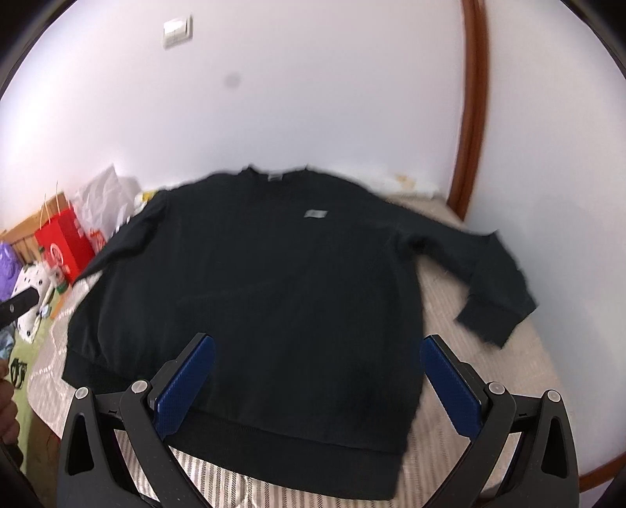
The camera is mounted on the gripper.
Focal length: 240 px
Operator: Point (308, 253) from point (295, 306), distance? [millimeters]
Robot: 117
Operator: Is distance camera to the black sweatshirt at (250, 280) smaller than 200 millimeters?
Robot: no
